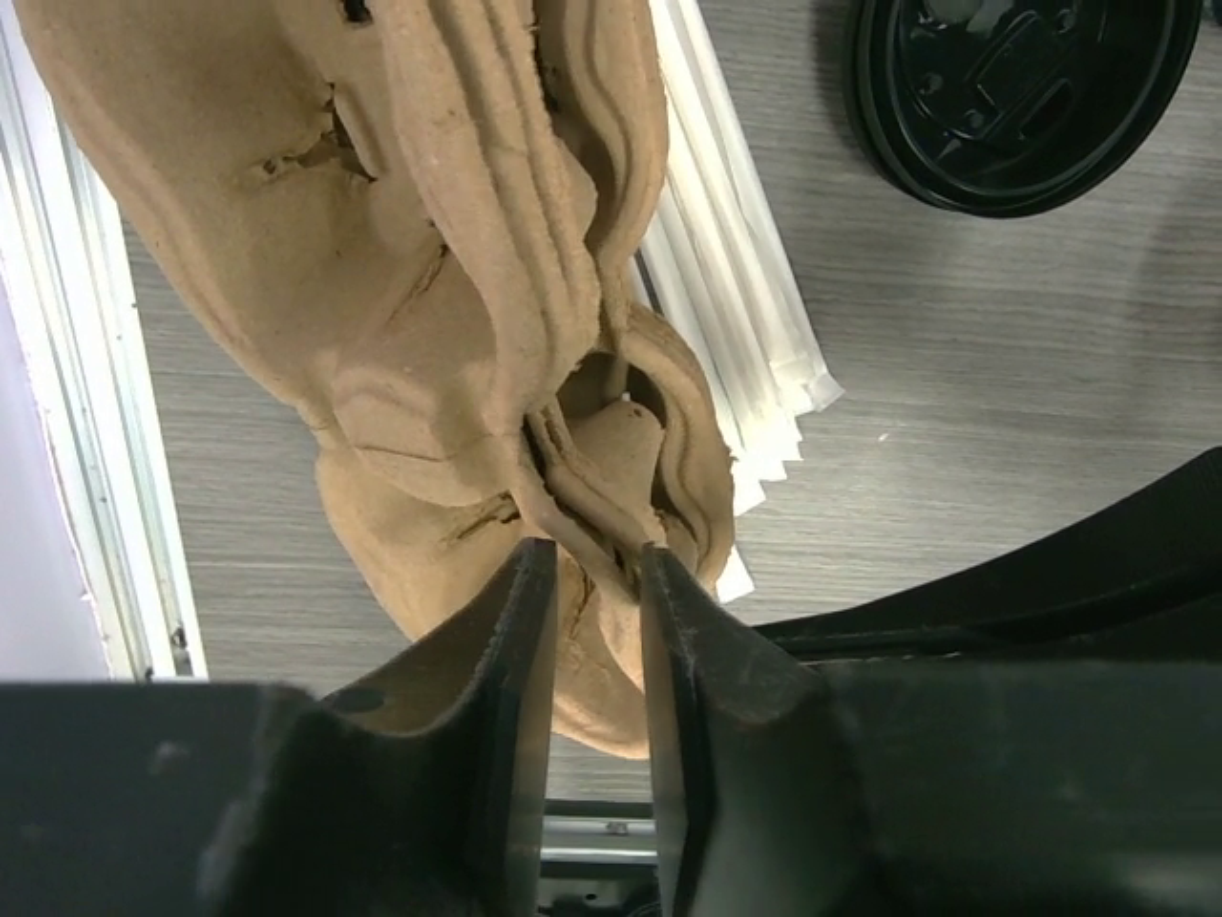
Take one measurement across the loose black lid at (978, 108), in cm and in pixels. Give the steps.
Real size ≈ 8.5 cm
Edge pixels: (846, 108), (1167, 108)
Size in pixels = 1167 - 846 = 321 px
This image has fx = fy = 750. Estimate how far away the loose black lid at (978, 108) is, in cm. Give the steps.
Distance from the camera = focal length × real size / size in pixels = 750 × 8.5 / 321 = 19.9 cm
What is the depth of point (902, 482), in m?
0.297
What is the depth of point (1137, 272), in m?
0.259
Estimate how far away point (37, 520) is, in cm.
32.9
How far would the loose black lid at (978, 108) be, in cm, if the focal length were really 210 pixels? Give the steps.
Distance from the camera = focal length × real size / size in pixels = 210 × 8.5 / 321 = 5.6 cm
